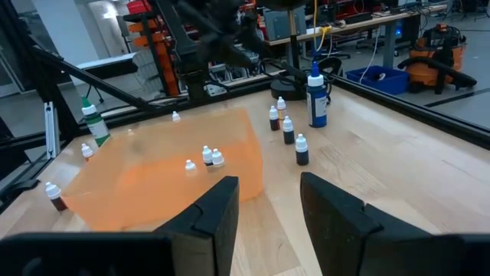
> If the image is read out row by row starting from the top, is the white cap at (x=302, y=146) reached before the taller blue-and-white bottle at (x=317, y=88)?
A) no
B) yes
A
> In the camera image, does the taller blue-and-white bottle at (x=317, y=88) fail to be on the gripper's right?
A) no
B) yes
A
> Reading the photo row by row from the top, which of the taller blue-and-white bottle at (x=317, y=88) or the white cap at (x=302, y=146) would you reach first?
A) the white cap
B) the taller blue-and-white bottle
B
